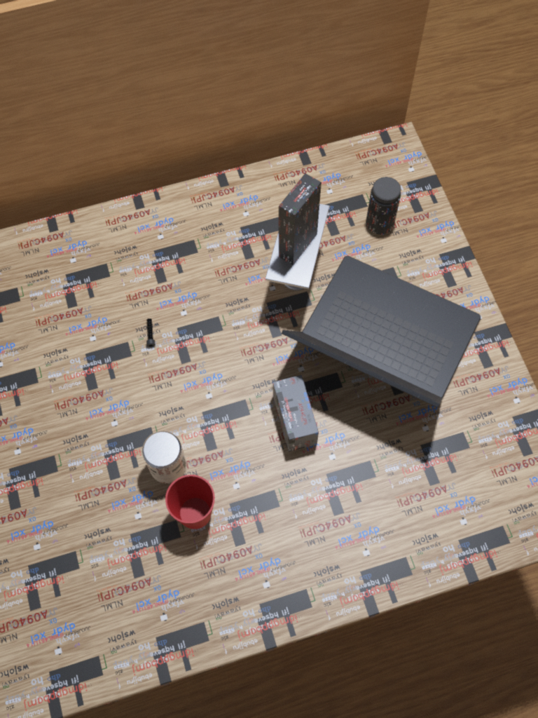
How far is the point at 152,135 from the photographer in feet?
6.239

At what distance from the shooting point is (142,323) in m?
1.854

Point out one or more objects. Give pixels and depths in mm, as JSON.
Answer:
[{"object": "can", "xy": [164, 456], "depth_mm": 1620}, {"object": "jar", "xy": [383, 205], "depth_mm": 1828}]

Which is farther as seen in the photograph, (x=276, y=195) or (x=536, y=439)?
(x=276, y=195)

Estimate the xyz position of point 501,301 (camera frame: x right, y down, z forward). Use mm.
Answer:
(706, -174, 2646)

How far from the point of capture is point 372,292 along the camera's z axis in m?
1.865

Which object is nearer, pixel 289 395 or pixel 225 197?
pixel 289 395

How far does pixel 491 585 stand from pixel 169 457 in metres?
1.117

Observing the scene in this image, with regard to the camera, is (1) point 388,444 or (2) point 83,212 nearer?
(1) point 388,444

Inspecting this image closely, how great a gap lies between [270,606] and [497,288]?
1.427 metres

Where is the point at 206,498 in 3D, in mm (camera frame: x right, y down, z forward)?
(-120, 267, 1672)

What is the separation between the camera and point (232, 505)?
1694mm

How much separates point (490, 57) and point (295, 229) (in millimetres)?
1778

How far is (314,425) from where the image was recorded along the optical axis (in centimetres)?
167.8

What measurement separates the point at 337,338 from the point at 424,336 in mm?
183

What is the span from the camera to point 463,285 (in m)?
1.884

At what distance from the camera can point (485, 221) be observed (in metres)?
2.762

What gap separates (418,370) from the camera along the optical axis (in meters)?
1.791
